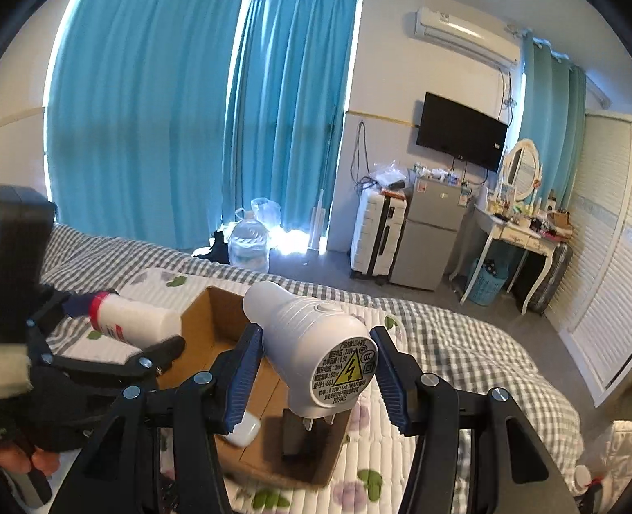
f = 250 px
Which has the larger depth value, the spot at pixel [507, 117] or the spot at pixel [182, 298]? Answer in JSON. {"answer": "spot at pixel [507, 117]"}
Along the viewing direction, how far away is the spot at pixel [319, 95]? (in m) Answer in JSON. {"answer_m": 1.72}
What's the depth to the spot at pixel [482, 110]? (in m) Answer in JSON. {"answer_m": 1.42}
